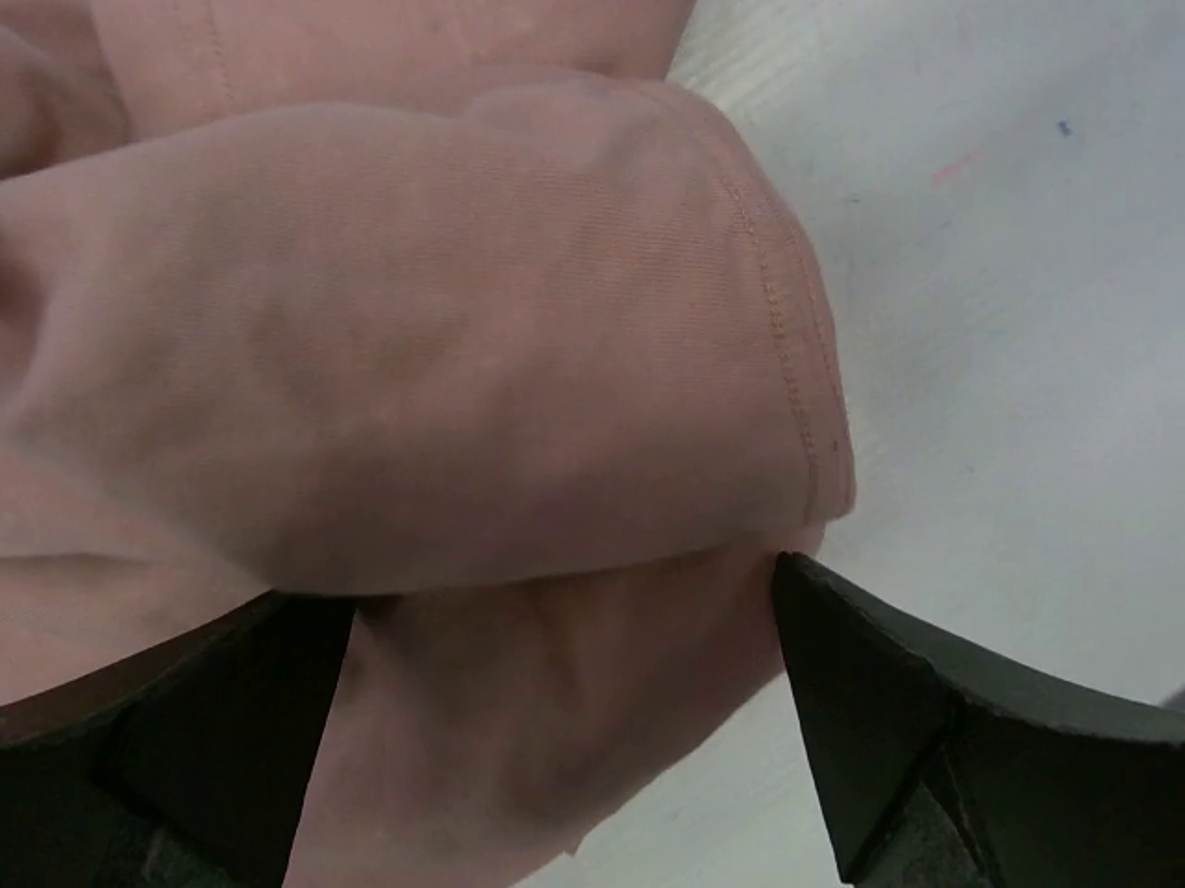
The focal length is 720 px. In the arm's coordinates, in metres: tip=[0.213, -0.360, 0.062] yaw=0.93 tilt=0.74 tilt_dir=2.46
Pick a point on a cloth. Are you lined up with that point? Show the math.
Cloth: at (417, 300)
Going straight down, the gripper lands at: (564, 569)
Gap right in the picture ≈ -0.022 m
Gap up in the picture ≈ 0.050 m
Picture right, in the arm's axes = (cos(yaw), sin(yaw)) = (cos(0.93), sin(0.93)) = (0.598, 0.802)
Picture up, in the arm's axes = (-sin(yaw), cos(yaw)) = (-0.802, 0.598)
Move = gap right × picture right + gap up × picture up = -0.022 × (0.598, 0.802) + 0.050 × (-0.802, 0.598) = (-0.053, 0.012) m
Target = tip + move = (0.213, -0.360) + (-0.053, 0.012) = (0.160, -0.348) m
Length of the move = √((-0.053)² + 0.012²) = 0.054 m
Lined up (within 0.02 m)? 0.054 ≥ 0.02, so no
